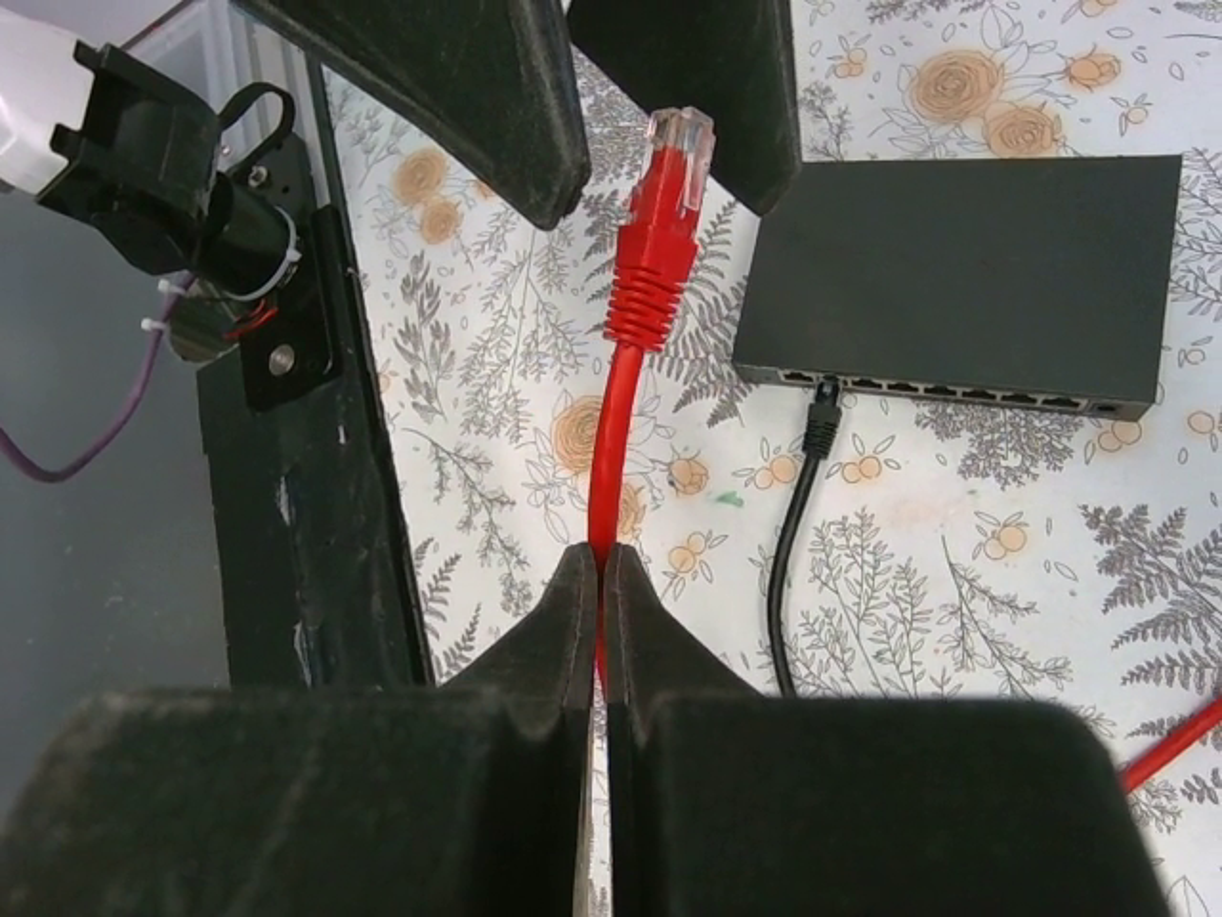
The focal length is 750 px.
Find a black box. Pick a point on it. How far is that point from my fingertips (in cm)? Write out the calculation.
Where the fingertips would meet: pixel (604, 563), depth ≈ 14.9 cm
Black box: pixel (965, 277), depth ≈ 29.9 cm
Ahead = object depth − fingertip depth = 29.9 − 14.9 = 15.0 cm
Right of the fingertips ≈ 14.3 cm
Down from the fingertips ≈ -9.5 cm
Distance = √(ahead² + right² + down²) = √(15.0² + 14.3² + (-9.5)²) = 22.8 cm
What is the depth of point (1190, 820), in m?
0.25
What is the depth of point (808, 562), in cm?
32.0
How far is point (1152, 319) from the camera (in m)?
0.27
